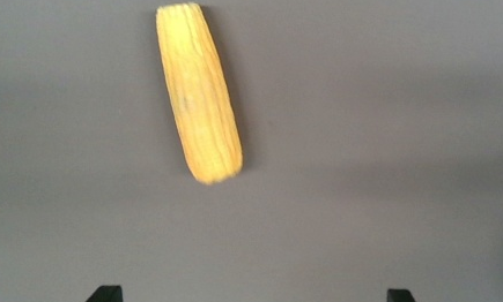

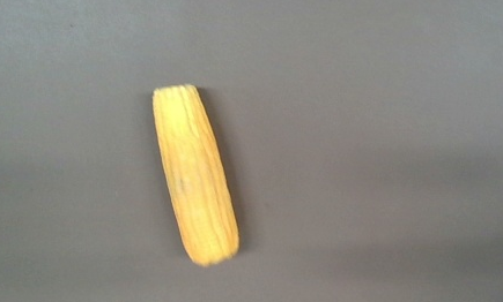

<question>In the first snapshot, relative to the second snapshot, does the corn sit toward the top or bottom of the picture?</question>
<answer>top</answer>
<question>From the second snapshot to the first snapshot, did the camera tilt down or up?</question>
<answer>down</answer>
